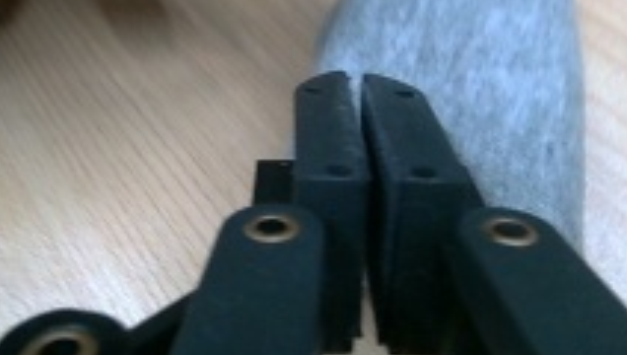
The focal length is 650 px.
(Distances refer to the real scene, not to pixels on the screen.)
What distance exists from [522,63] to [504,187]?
2.0cm

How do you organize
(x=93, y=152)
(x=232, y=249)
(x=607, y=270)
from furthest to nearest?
(x=93, y=152), (x=607, y=270), (x=232, y=249)

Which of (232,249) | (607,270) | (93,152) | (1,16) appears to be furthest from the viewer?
(1,16)

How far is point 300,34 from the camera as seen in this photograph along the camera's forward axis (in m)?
0.15

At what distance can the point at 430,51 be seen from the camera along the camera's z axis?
0.319 ft

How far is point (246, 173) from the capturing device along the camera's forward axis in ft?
0.44

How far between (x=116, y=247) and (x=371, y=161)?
0.07 m

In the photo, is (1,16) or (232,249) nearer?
(232,249)

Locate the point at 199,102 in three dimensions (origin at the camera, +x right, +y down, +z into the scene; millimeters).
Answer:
(-26, -17, 146)

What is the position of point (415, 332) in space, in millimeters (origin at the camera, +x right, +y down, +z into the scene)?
(12, 19, 80)

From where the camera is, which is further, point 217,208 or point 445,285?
point 217,208

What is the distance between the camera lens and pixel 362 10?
103 millimetres

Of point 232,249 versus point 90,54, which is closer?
point 232,249

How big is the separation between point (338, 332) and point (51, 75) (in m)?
0.11

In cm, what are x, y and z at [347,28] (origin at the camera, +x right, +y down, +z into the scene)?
(0.6, -2.5, 10.5)

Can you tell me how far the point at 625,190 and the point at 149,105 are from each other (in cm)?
10.1

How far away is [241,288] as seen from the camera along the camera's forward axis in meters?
0.06

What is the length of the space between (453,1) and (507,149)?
0.03 metres

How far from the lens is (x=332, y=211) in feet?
0.25

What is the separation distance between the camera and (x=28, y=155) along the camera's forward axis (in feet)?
0.48

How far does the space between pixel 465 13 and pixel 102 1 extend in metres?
0.11

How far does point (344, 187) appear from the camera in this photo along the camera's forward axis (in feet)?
0.25

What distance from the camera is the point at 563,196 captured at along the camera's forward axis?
3.61 inches
